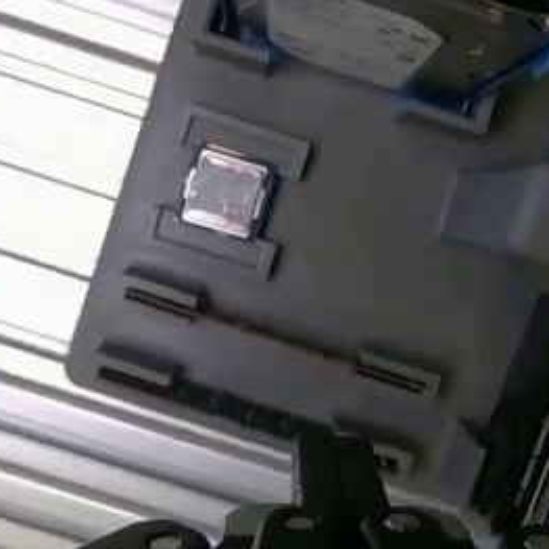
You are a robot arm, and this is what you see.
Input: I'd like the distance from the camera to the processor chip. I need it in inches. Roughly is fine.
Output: 14 in.
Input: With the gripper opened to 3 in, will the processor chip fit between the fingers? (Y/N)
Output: Y
